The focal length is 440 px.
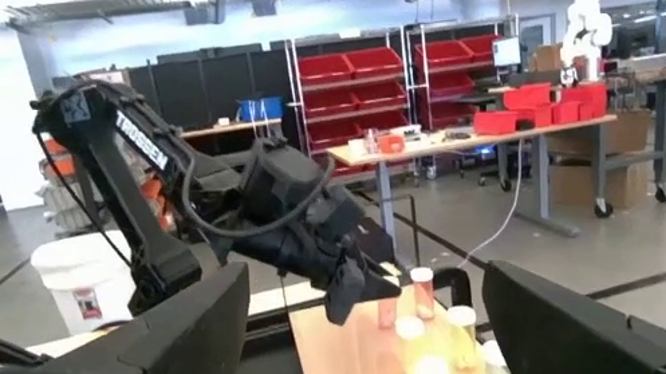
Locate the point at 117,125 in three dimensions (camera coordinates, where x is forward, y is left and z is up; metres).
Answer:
(0.520, 0.263, 0.075)

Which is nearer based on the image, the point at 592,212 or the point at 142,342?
the point at 142,342

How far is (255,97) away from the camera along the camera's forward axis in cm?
435.7

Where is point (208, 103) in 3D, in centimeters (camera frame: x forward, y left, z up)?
(427.9, 123.6, 81.9)

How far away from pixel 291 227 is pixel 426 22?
4.985 metres

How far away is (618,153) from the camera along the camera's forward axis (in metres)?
3.141

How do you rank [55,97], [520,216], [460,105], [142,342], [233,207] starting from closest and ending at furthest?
[142,342] < [233,207] < [55,97] < [520,216] < [460,105]

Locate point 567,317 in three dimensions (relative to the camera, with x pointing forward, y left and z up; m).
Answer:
(0.075, -0.041, -0.023)

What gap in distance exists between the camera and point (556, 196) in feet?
11.495

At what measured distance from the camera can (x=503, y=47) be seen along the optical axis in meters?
4.374

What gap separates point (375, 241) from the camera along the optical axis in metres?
2.915

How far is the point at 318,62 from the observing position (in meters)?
4.388

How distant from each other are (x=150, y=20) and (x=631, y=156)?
190.66 inches

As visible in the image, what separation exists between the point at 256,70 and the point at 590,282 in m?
3.408

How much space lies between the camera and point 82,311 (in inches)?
85.20

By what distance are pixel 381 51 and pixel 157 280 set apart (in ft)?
14.061

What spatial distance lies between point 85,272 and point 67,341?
164.7 cm

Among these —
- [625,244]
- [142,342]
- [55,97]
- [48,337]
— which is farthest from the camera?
[625,244]

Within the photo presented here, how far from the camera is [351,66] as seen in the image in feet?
14.474

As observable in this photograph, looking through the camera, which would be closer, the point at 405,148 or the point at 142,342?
the point at 142,342

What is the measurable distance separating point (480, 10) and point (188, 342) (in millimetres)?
5550

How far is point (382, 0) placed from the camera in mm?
4944

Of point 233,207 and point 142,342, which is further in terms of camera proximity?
point 233,207
